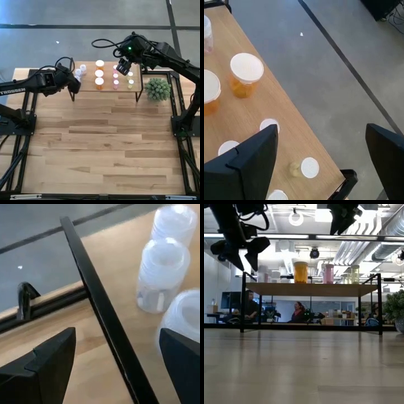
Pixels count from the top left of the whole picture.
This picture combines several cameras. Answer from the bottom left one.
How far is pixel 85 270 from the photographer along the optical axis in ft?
0.510

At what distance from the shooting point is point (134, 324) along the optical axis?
0.163 metres

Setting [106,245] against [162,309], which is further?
[106,245]

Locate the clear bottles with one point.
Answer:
(164,276)

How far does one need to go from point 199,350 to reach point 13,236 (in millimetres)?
2003

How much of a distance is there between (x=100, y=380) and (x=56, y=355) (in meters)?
0.241

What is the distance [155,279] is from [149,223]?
0.124 metres

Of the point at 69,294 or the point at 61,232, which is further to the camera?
the point at 61,232

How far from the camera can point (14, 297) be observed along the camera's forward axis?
1.423 metres

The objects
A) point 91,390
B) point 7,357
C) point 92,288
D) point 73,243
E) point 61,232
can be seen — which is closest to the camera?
point 92,288

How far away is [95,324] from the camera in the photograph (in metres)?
0.333

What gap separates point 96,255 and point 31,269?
1.459 m

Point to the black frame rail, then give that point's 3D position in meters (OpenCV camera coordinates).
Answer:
[103, 315], at (0.003, 0.008, 0.134)

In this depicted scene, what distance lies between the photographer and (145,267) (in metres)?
0.123

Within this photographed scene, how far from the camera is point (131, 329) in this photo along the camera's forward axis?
0.161 m

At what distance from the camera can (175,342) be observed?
0.087 m

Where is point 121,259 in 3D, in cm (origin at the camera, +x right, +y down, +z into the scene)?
(2.3, -4.8, 19.6)

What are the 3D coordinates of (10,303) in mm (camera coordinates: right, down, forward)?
(-689, -6, 1405)

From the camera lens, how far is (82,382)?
294 mm
